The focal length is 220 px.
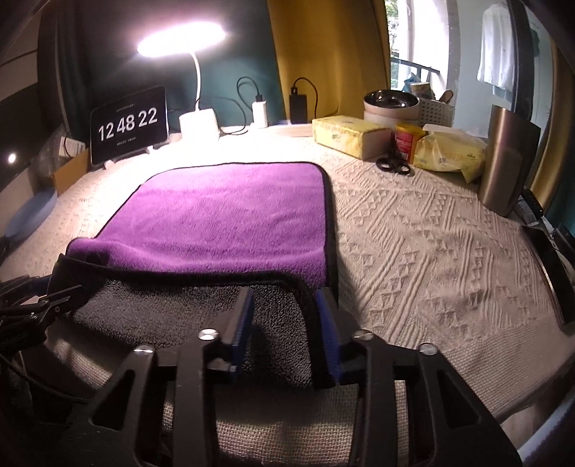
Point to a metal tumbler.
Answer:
(506, 161)

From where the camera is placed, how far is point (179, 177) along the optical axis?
31.9cm

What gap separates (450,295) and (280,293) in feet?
0.46

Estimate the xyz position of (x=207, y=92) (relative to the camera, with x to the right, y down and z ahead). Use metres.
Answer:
(-0.190, -0.355, 0.444)

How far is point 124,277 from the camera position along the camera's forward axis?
148 mm

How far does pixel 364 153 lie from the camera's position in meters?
0.33

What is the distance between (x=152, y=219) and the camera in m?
0.24

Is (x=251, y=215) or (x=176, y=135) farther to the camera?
(x=176, y=135)

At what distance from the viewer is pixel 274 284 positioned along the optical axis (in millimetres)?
137

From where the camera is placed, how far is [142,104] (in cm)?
42.7

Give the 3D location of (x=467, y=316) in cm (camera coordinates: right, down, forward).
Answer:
(14.3, 6.4, 12.1)

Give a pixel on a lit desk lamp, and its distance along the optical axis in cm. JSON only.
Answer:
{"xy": [197, 118], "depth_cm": 44.3}

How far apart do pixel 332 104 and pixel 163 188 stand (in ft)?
1.37

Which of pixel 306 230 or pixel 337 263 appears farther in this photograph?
pixel 306 230

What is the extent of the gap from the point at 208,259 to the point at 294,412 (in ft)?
0.45

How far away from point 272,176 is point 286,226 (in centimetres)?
11.0

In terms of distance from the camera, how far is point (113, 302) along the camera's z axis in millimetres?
129

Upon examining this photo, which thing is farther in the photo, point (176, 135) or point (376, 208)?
point (176, 135)

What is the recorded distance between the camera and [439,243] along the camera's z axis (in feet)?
0.60
